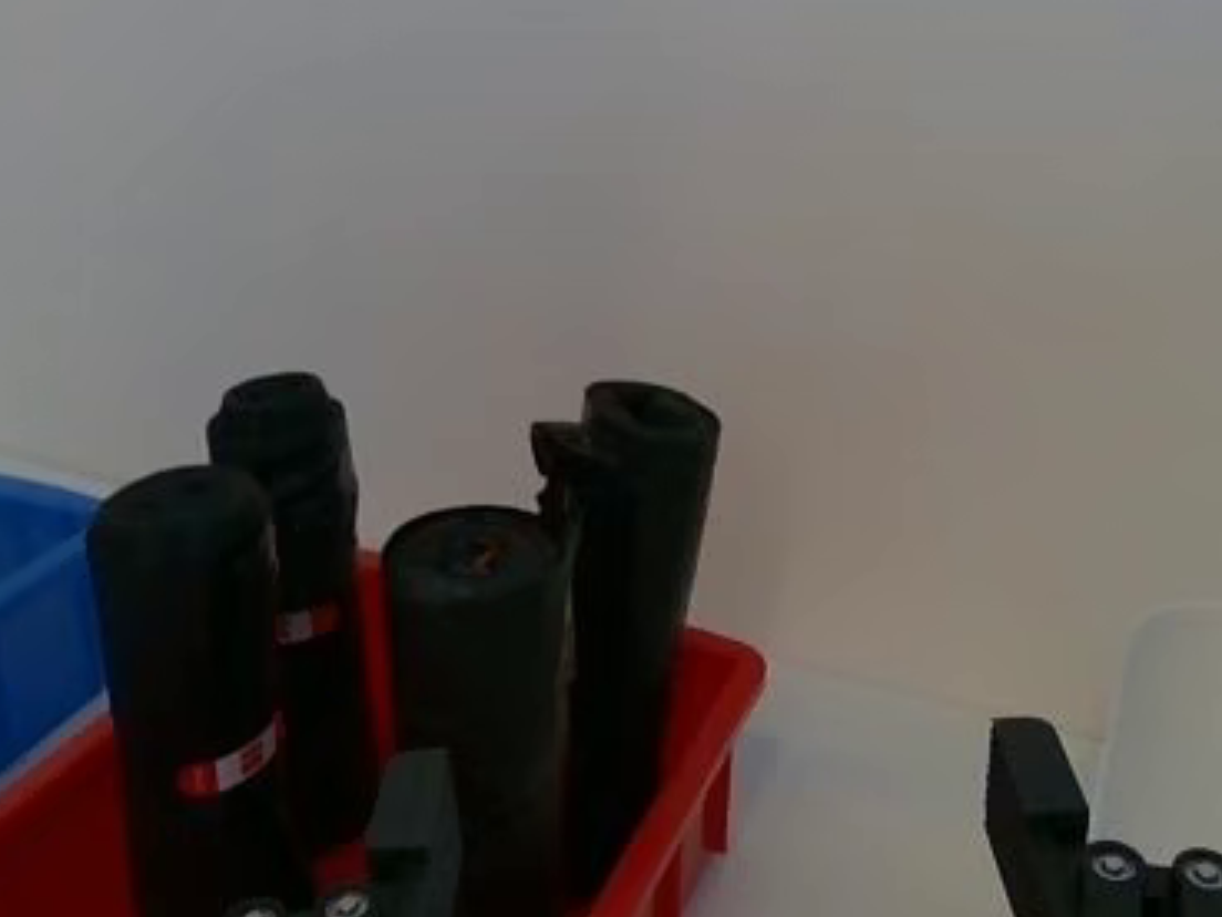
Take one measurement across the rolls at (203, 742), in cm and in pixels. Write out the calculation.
Actual span ≈ 4.0 cm
Endpoints: (122, 754), (283, 732)
Apparent span = √((283 - 122)² + (754 - 732)²) = 162 px
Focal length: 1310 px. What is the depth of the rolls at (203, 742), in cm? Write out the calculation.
Depth = focal length · actual span / apparent span = 1310 · 4.0 / 162 = 32.3 cm
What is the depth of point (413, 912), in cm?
15.1
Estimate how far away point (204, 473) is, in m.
0.335
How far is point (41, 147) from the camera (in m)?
0.608
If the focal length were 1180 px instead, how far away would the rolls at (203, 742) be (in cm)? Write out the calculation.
Depth = focal length · actual span / apparent span = 1180 · 4.0 / 162 = 29.1 cm
